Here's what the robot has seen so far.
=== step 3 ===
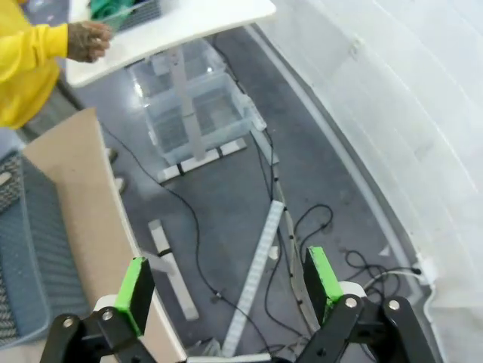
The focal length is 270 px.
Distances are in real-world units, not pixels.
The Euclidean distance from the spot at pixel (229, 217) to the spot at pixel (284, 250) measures 31 centimeters.
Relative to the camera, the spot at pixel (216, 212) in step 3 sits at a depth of 135 centimeters.
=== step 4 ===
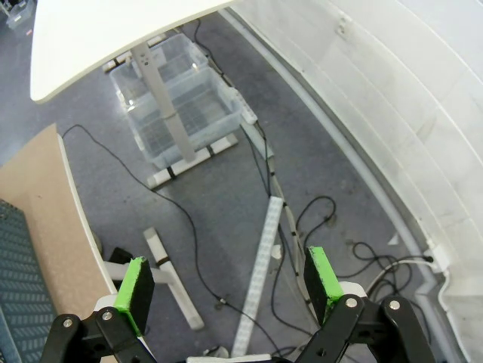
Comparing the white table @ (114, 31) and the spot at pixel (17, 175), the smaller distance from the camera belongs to the spot at pixel (17, 175).
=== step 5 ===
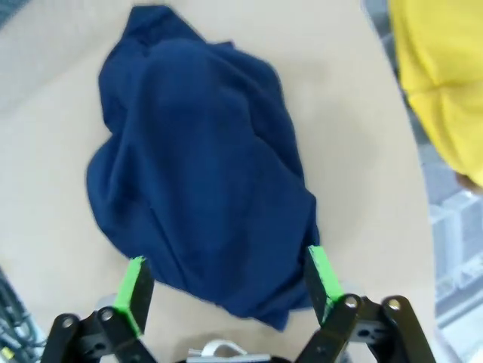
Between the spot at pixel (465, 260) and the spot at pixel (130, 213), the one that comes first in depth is the spot at pixel (130, 213).
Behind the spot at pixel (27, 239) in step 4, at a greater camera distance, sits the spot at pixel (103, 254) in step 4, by 88 centimeters.
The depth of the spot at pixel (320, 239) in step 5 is 27 centimeters.
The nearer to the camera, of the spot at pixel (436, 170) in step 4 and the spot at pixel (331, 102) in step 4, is the spot at pixel (436, 170) in step 4.
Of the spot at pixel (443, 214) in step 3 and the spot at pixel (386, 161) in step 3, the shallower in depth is the spot at pixel (443, 214) in step 3.
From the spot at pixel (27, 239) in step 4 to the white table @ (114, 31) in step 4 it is 50 centimeters.
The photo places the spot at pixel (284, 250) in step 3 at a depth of 127 centimeters.
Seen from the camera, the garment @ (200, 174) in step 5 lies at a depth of 16 centimeters.
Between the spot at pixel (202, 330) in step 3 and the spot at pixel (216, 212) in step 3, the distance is 57 centimeters.
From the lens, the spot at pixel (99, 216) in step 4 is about 131 centimeters away.
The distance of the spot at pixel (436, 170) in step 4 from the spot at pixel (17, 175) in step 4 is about 127 centimeters.
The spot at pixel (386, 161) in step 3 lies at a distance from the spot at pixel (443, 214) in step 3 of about 38 centimeters.
